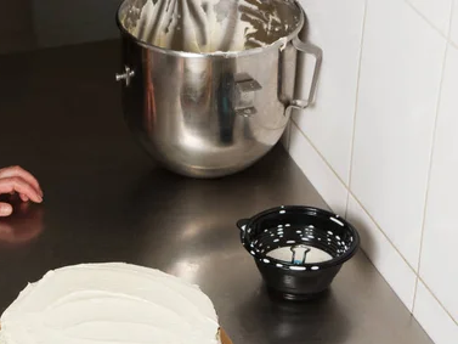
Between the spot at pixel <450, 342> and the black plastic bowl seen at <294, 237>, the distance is 0.27 m.
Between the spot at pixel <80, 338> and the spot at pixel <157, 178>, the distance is 0.51 m.
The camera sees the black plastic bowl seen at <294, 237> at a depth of 1.93 m.
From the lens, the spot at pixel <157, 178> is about 2.15 m away.
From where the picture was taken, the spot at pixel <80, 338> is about 1.69 m away.
